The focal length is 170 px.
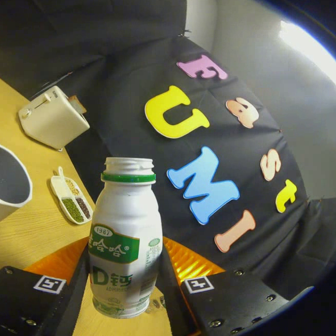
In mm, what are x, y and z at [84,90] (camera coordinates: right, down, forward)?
(-422, -495, 748)

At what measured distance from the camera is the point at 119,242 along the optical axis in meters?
0.09

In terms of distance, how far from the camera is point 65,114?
373 millimetres

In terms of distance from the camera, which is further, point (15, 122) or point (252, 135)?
point (252, 135)

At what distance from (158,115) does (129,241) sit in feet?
2.53

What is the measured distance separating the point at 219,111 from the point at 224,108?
45 mm

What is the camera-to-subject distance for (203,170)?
2.560ft

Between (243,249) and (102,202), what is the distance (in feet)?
3.11

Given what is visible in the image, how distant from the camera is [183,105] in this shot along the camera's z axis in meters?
0.82

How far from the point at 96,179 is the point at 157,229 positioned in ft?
2.16

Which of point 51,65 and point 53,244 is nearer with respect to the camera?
point 53,244

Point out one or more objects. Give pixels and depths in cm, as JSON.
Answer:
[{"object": "small white divided dish", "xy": [71, 197], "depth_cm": 37.1}, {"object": "white plastic bottle", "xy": [124, 238], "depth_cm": 9.4}, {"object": "cream toaster", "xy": [53, 117], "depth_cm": 35.4}]

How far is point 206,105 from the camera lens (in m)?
0.84

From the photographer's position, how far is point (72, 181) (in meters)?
0.42

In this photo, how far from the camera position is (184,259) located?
10.5cm

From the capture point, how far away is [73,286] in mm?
59

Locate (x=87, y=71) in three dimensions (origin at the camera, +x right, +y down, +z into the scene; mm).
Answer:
(-431, -674, 767)

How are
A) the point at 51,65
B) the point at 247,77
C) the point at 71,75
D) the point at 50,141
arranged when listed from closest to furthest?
1. the point at 50,141
2. the point at 51,65
3. the point at 71,75
4. the point at 247,77
